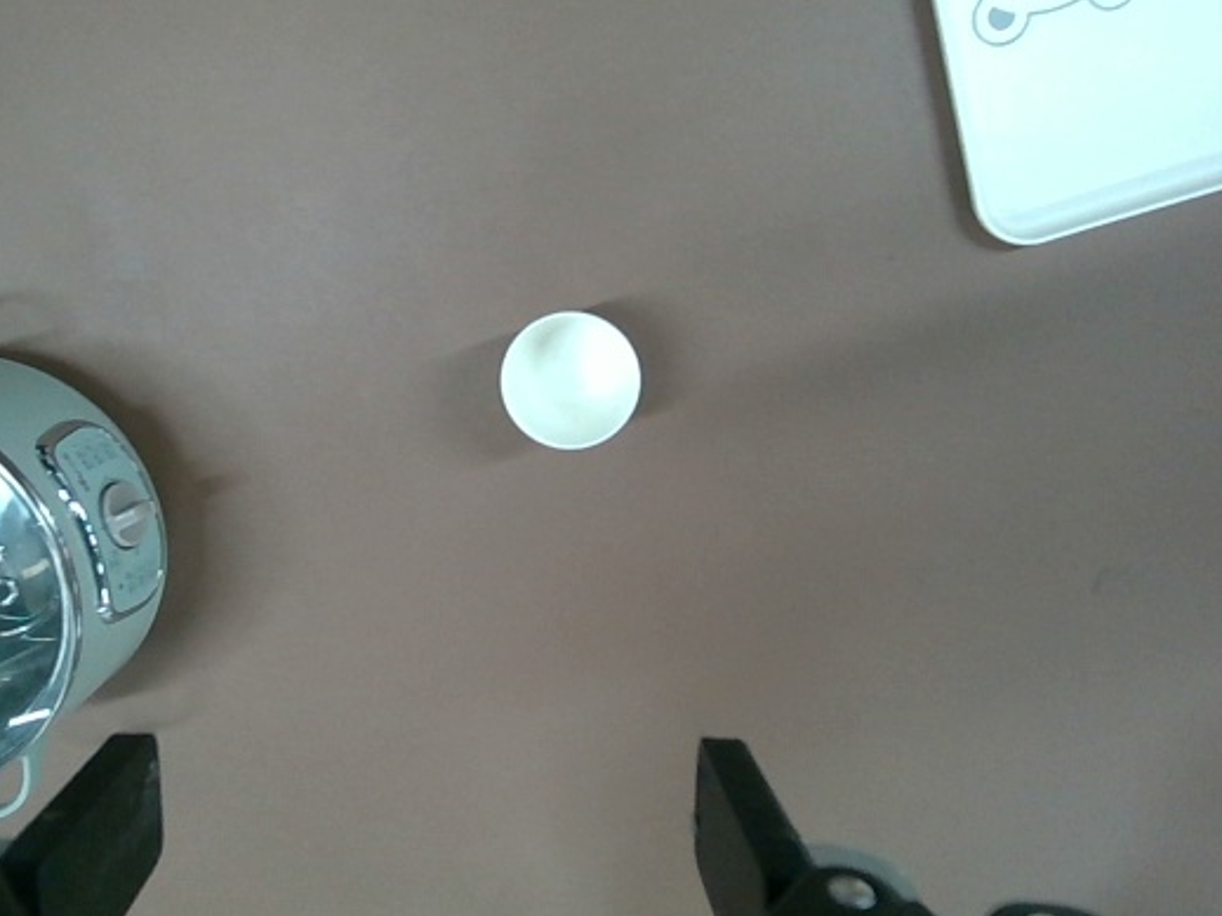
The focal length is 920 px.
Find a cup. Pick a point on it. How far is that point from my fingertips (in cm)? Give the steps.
Where the fingertips would meet: at (428, 788), depth ≈ 16.4 cm
Cup: at (568, 375), depth ≈ 53.0 cm
Forward = object depth - fingertip depth = 53.0 - 16.4 = 36.6 cm
Right of the fingertips ≈ 5.8 cm
Down from the fingertips ≈ -10.2 cm
Total distance = √(forward² + right² + down²) = √(36.6² + 5.8² + (-10.2)²) = 38.4 cm
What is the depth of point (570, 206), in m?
0.57
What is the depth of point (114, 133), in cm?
57.8
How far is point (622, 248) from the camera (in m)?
0.57
